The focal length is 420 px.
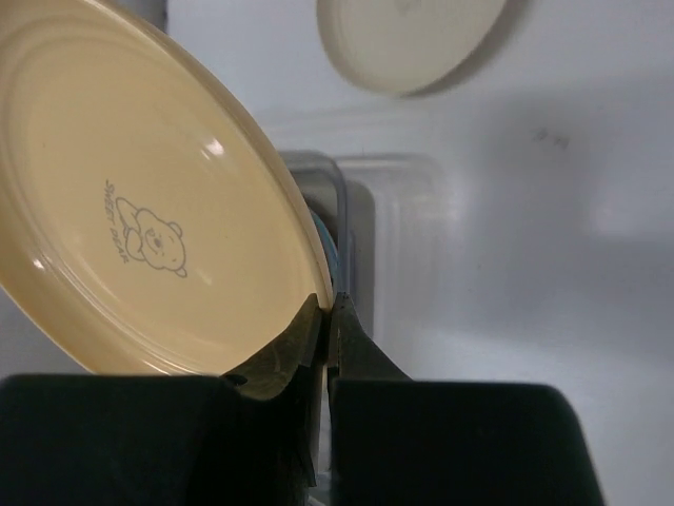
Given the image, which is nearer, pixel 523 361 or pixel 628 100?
pixel 628 100

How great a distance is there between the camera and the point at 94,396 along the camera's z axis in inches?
1.29

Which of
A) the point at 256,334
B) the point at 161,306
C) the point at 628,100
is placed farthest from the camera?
the point at 628,100

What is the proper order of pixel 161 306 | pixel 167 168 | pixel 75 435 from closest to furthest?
pixel 75 435 → pixel 167 168 → pixel 161 306

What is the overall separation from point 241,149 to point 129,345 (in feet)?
0.481

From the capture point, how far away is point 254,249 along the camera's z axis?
0.158 m

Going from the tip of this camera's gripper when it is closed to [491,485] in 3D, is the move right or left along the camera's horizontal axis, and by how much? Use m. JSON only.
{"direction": "right", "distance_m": 0.016}

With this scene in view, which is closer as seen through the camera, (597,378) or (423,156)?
(597,378)

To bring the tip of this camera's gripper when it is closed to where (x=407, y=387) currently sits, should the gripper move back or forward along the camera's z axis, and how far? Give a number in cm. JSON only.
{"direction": "back", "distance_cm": 11.6}

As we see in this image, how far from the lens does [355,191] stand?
16.77 inches

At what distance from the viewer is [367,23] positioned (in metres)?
0.396

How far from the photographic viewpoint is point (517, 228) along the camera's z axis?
1.086 feet

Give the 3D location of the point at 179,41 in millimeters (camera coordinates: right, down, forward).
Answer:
(-245, -306, 601)

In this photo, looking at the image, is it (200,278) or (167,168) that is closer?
(167,168)

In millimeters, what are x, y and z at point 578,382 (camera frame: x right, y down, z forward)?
(178, 101, 313)

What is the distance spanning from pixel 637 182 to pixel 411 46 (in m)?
0.217

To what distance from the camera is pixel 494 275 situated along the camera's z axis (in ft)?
1.136

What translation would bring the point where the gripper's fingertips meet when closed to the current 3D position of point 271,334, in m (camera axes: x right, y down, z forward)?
(-0.026, 0.017, 0.026)

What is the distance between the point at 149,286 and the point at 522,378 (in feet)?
0.960

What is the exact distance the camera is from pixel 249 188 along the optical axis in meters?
0.145

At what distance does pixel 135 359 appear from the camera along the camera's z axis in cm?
22.0

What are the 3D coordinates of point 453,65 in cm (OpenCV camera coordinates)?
(8.9, -15.3, 34.2)

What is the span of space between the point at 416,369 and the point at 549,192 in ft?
0.660

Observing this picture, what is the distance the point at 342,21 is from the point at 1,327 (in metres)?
0.584

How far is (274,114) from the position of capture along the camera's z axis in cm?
49.1

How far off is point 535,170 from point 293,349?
0.289 m

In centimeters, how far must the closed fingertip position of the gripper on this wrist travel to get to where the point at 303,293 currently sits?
1.1
